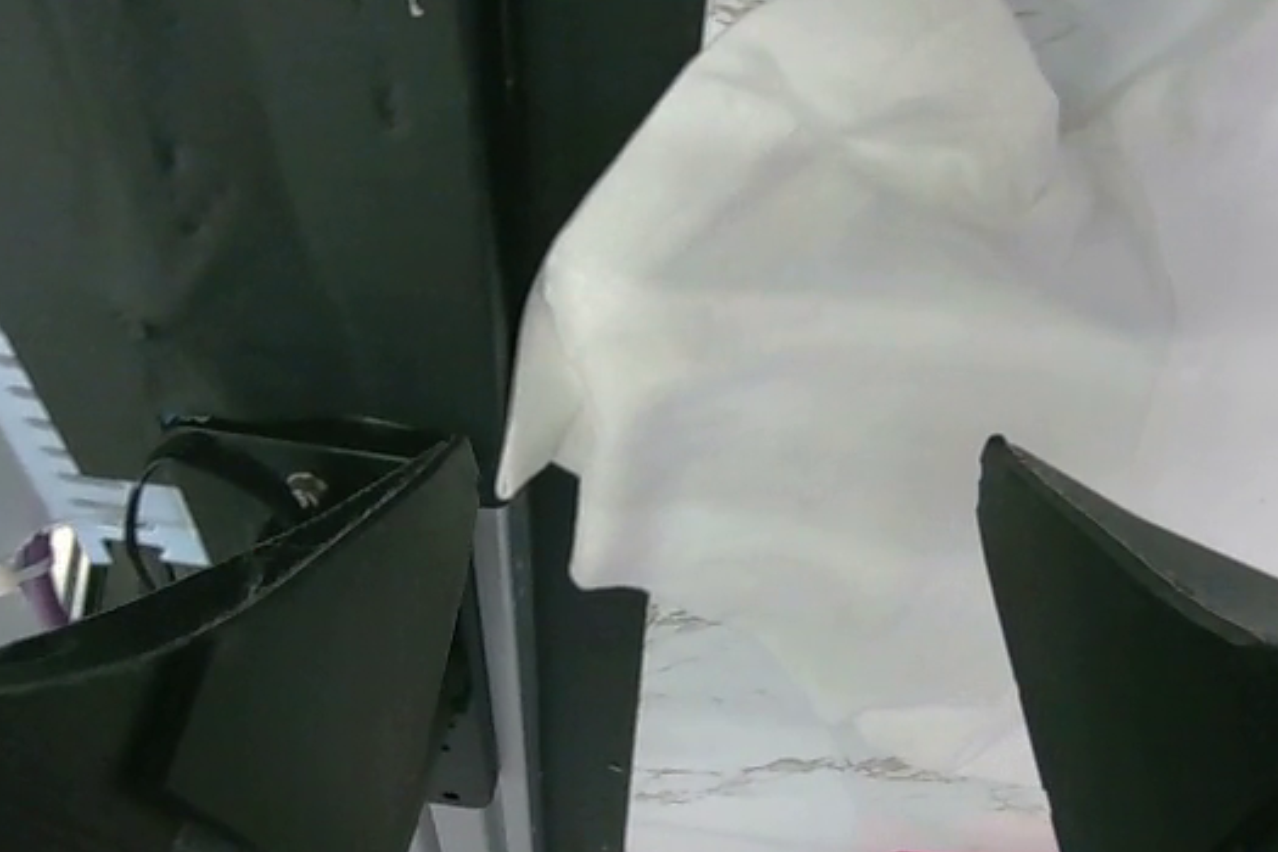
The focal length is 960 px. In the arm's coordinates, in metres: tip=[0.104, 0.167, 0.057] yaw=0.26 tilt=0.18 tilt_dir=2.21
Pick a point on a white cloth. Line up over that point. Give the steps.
White cloth: pixel (1230, 298)
Where the gripper would land: (741, 273)
Offset right in the picture: about 0.094 m
Offset up in the picture: about 0.001 m
Picture right, in the arm's axes = (cos(yaw), sin(yaw)) = (cos(0.26), sin(0.26)) = (0.966, 0.257)
Picture up, in the arm's axes = (-sin(yaw), cos(yaw)) = (-0.257, 0.966)
Move = offset right * picture right + offset up * picture up = 0.094 * (0.966, 0.257) + 0.001 * (-0.257, 0.966) = (0.091, 0.025) m
Target = tip + move = (0.104, 0.167) + (0.091, 0.025) = (0.195, 0.192) m
Length of the move = sqrt(0.091^2 + 0.025^2) = 0.094 m
Lined up before the move (within 0.02 m)? 0.094 >= 0.02, so no
